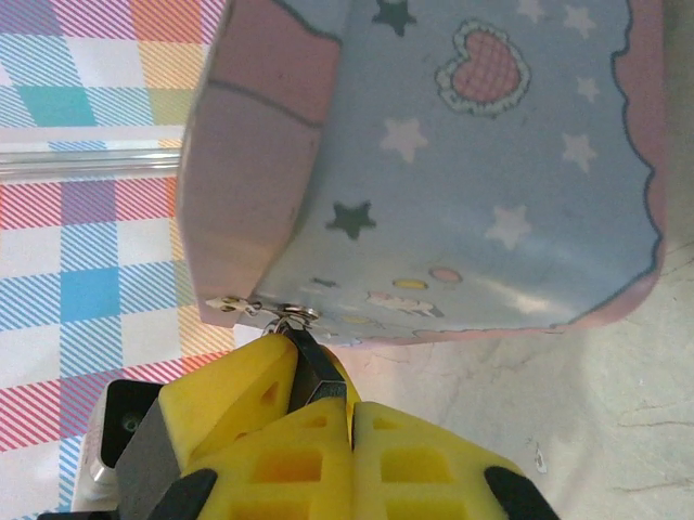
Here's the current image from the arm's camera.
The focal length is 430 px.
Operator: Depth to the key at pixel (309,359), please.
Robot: 10.9 centimeters
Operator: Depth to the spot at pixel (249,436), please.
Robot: 7.4 centimeters
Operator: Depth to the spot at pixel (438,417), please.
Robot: 23.4 centimeters
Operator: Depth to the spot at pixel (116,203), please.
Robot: 76.9 centimeters
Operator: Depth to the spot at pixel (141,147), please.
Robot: 78.6 centimeters
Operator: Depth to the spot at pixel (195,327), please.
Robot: 71.8 centimeters
